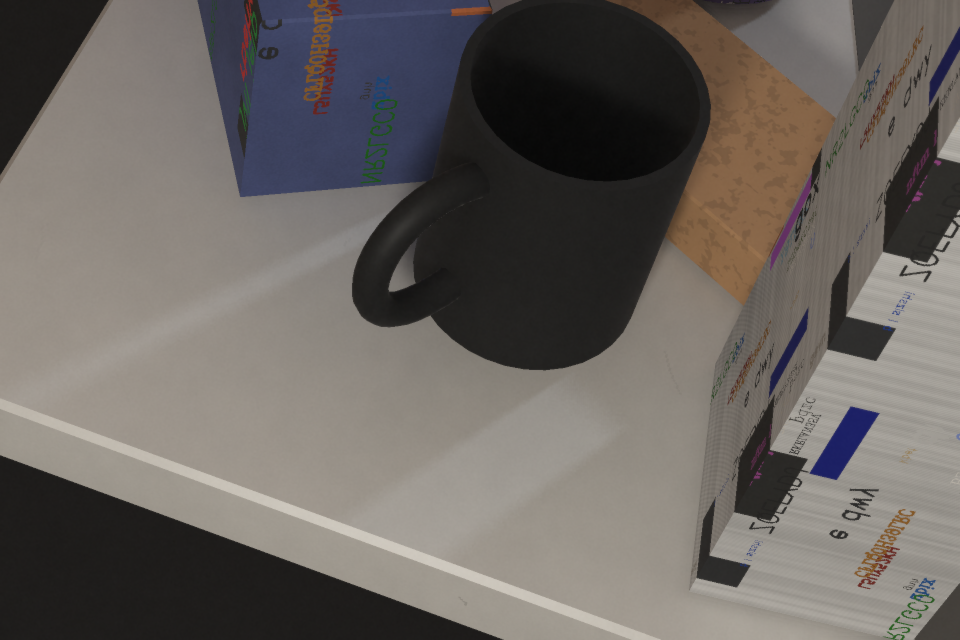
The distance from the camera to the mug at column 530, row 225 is 51cm.
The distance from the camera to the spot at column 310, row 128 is 56cm.
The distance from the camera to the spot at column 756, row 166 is 59cm.
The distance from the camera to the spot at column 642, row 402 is 56cm.
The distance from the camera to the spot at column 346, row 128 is 57cm.
